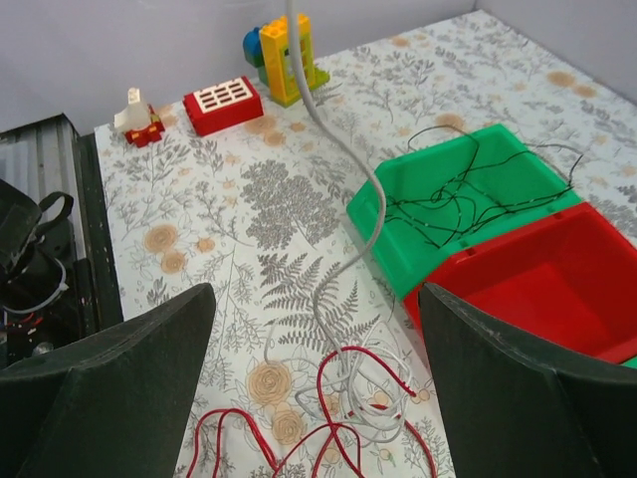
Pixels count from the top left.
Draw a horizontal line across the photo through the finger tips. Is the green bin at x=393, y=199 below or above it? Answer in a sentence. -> In the photo, the green bin at x=393, y=199 is above the finger tips.
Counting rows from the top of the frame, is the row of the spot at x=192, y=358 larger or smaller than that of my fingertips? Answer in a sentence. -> The row number is larger for the spot at x=192, y=358.
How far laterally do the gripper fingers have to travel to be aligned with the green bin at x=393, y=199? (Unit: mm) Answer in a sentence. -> For the fingers to line up with the green bin at x=393, y=199, the hand should shift 80 millimeters right.
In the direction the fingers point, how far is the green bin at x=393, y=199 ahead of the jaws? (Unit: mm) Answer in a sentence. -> The along-axis distance from the fingertips to the green bin at x=393, y=199 works out to 222 millimeters.
